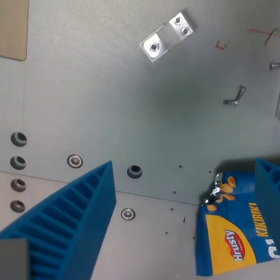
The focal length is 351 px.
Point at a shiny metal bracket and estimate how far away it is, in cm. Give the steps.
Position in the image: (167, 36)
Opposite edges: (145, 53), (187, 21)
Size in the image = sqrt((187 - 145)**2 + (53 - 21)**2) = 53 px
Real size ~ 5.3 cm
Depth = focal length * real size / size in the image = 351 * 5.3 / 53 = 35.1 cm
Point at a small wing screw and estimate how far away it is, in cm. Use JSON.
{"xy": [240, 93], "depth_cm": 38.6}
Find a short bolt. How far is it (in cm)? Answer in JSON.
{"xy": [276, 65], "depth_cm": 37.6}
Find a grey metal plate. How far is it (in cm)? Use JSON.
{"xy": [109, 99], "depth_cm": 39.1}
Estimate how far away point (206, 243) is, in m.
0.423
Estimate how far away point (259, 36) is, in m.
0.364
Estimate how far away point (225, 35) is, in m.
0.363
